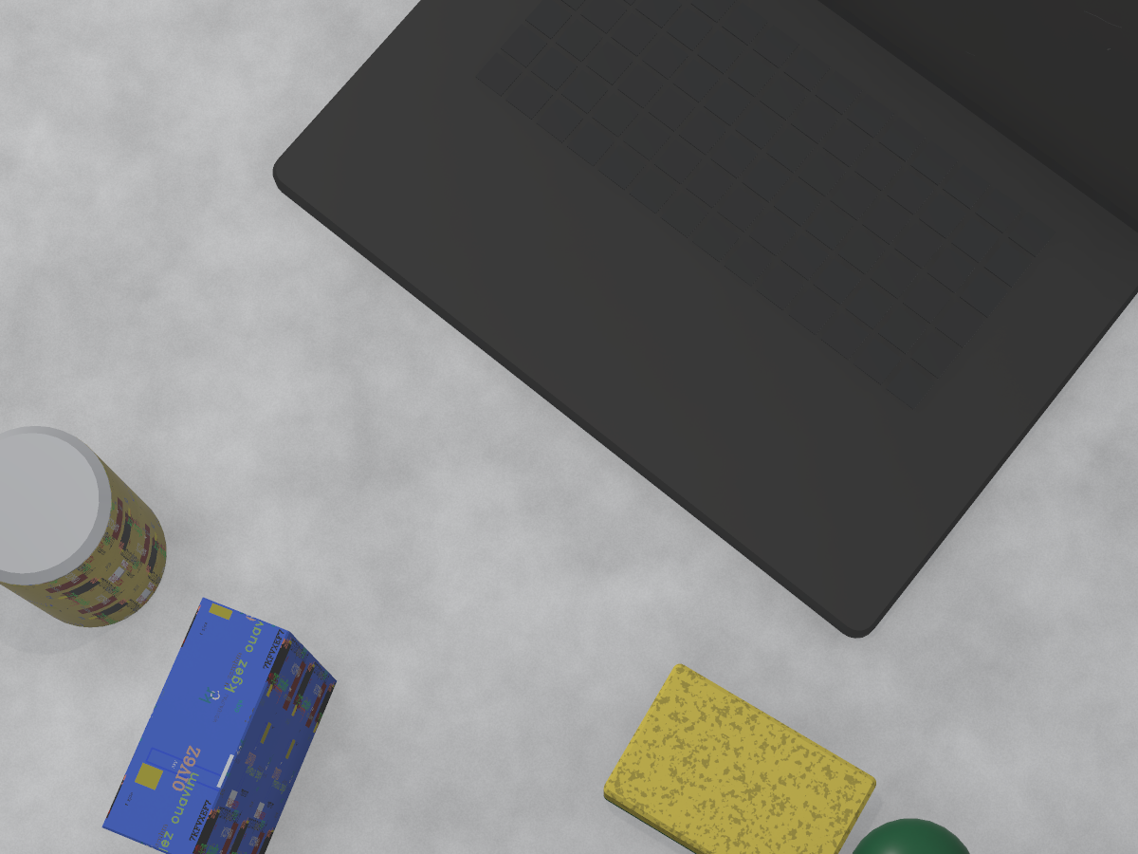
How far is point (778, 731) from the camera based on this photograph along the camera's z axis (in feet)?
2.96

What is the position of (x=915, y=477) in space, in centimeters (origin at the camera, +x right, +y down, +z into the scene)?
(15.8, 2.3, 95.3)

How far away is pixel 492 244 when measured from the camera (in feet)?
3.23

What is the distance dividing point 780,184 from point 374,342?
206 mm

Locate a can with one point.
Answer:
(74,530)

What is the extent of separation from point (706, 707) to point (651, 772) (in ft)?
0.12

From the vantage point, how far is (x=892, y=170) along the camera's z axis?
0.99 m

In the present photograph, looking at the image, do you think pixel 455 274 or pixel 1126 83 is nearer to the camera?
pixel 1126 83

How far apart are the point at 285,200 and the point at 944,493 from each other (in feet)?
1.12

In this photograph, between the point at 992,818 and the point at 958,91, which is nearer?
the point at 992,818

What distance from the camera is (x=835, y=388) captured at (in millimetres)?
964

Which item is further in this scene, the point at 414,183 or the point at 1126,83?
the point at 414,183

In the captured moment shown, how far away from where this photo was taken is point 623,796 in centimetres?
89.5

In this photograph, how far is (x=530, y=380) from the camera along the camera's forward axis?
968mm

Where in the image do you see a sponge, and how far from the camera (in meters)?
(734,776), 0.897 meters

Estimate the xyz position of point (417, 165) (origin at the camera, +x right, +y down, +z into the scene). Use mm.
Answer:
(-72, -124, 993)

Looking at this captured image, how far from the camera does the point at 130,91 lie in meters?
1.02

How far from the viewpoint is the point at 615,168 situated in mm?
990

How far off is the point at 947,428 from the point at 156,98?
1.351ft
